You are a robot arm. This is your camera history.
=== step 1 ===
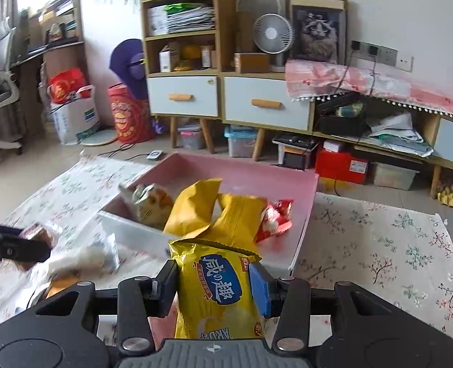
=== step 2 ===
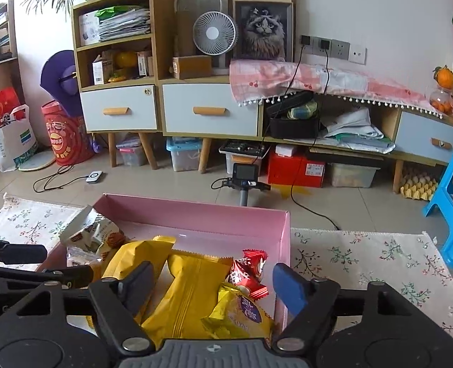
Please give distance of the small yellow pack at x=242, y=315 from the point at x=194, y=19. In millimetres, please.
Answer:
1081
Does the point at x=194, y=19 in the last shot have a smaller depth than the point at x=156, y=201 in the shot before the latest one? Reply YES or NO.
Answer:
NO
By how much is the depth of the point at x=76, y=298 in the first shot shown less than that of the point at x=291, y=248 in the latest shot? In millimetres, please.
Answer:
246
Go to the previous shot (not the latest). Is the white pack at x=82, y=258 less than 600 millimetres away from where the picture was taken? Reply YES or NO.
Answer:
YES
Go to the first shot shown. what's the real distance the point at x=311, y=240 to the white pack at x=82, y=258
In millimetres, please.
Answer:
294
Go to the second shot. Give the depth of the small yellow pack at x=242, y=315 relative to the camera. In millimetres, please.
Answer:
176
